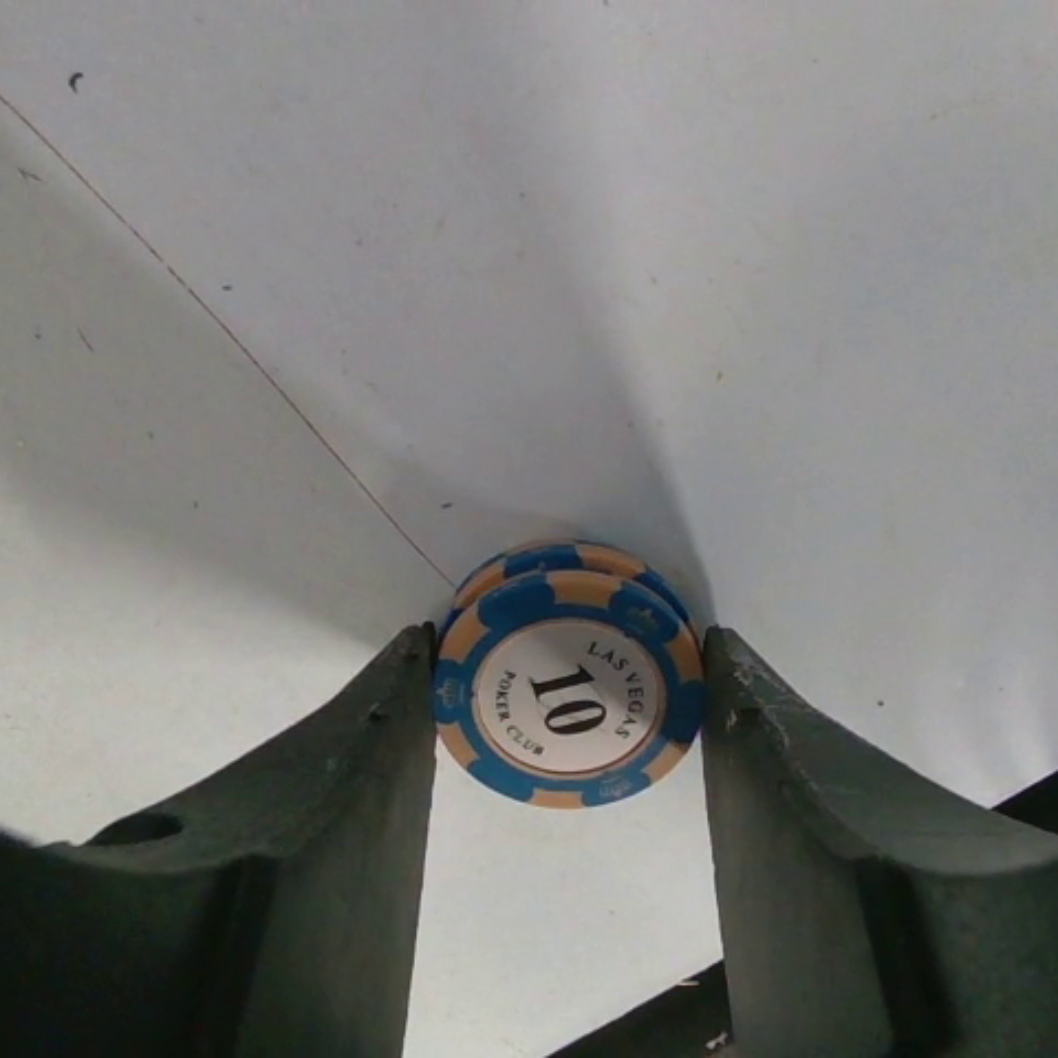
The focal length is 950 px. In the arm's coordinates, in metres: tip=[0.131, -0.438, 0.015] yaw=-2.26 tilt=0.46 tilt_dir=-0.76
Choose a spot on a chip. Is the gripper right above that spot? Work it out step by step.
Chip: at (569, 662)
Where the gripper would land: (576, 651)
Error right in the image ≈ -0.001 m
Error up in the image ≈ 0.007 m
Image right, in the arm's axes = (cos(yaw), sin(yaw)) = (cos(-2.26), sin(-2.26)) = (-0.636, -0.772)
Image up, in the arm's axes = (-sin(yaw), cos(yaw)) = (0.772, -0.636)
Move = error right × image right + error up × image up = -0.001 × (-0.636, -0.772) + 0.007 × (0.772, -0.636) = (0.006, -0.004) m
Goal = tip + move = (0.131, -0.438) + (0.006, -0.004) = (0.137, -0.442) m
Length of the move = √(0.006² + (-0.004)²) = 0.007 m
Lined up (within 0.02 m)? 0.007 < 0.02, so yes
